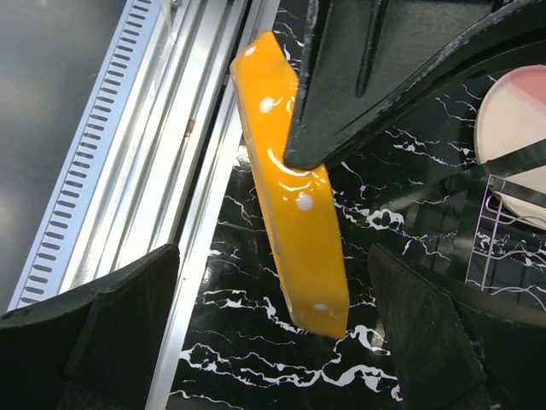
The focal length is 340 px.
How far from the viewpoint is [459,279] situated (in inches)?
11.99

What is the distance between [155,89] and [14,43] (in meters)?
0.162

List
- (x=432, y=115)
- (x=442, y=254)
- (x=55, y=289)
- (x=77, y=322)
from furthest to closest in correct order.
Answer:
1. (x=432, y=115)
2. (x=442, y=254)
3. (x=55, y=289)
4. (x=77, y=322)

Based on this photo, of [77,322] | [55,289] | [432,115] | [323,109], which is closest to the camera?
[77,322]

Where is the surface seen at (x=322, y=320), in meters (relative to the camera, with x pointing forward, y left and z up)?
(0.163, -0.023, -0.055)

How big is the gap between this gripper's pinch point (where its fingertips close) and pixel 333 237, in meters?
0.028

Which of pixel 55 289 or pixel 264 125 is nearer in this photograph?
pixel 264 125

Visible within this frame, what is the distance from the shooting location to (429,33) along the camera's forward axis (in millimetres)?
115

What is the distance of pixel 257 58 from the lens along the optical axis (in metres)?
0.150

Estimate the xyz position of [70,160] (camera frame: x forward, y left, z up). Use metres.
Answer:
(0.352, 0.219, 0.051)

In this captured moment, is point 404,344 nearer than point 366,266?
Yes

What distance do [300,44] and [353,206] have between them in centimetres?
20.5

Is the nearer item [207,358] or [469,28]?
[469,28]

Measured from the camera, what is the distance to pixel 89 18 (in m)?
0.380

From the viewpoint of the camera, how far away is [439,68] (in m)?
0.113

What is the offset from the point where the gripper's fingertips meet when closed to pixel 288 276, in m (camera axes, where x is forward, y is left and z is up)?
(0.001, -0.007, -0.011)

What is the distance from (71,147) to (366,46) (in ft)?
1.125

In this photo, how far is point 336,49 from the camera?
126 millimetres

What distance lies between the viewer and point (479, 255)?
0.382 meters

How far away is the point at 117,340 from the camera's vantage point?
9.3cm

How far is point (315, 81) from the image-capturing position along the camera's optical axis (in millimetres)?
129

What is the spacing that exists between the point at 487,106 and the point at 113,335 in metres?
0.464

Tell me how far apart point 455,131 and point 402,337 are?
37.0 cm

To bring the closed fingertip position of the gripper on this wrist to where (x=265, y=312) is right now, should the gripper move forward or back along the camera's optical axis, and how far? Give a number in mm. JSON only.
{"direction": "forward", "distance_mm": 200}

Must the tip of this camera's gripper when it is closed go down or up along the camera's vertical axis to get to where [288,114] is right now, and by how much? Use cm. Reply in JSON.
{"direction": "up", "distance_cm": 5.8}

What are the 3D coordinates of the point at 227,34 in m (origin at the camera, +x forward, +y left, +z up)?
(0.395, 0.058, 0.207)

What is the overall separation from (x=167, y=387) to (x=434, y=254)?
317mm
